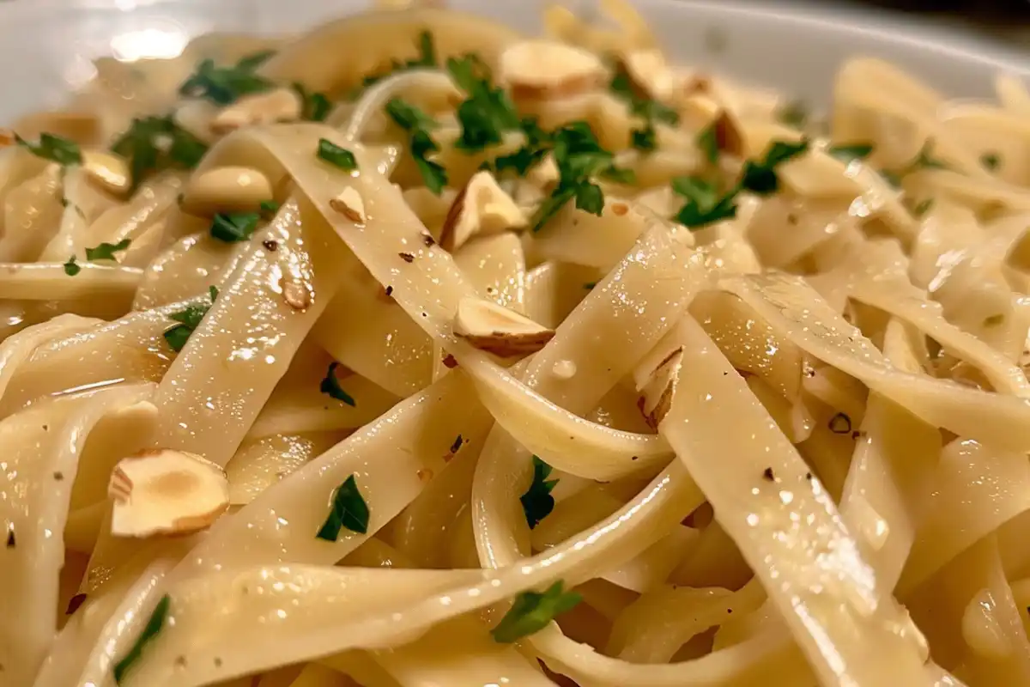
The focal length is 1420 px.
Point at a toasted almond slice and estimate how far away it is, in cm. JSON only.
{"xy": [166, 494], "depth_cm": 11.8}
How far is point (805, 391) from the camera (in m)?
0.131
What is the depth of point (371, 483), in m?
0.123
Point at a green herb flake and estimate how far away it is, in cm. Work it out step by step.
Location: (578, 172)
Opposite edges: (536, 231), (592, 130)
Size in the image = sqrt((592 - 536)**2 + (231 - 130)**2) = 115 px
Physical size ~ 1.2 cm
Distance from the camera = focal length * physical size / size in the image = 1420 * 1.2 / 115 = 14.8 cm
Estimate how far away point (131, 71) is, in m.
0.198
